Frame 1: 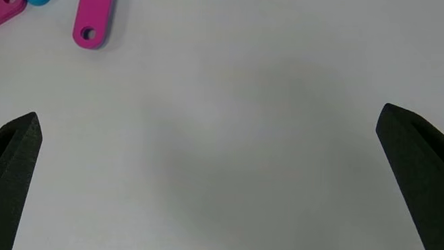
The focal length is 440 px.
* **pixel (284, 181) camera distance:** 26.6 cm.
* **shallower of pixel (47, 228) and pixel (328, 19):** Pixel (47, 228).
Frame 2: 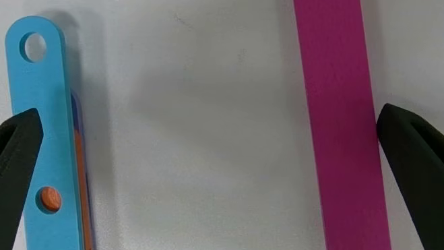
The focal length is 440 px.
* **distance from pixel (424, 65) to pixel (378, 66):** 1.2 cm.
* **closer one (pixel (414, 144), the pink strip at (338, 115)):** Pixel (414, 144).
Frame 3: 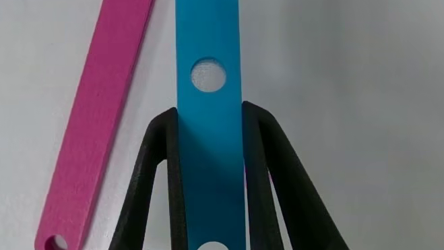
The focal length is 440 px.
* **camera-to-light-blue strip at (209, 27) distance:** 12.3 cm.
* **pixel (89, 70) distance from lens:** 16.6 cm.
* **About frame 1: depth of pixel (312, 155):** 27.1 cm.
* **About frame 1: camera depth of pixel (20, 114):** 26.6 cm.
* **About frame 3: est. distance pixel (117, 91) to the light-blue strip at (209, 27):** 5.8 cm.
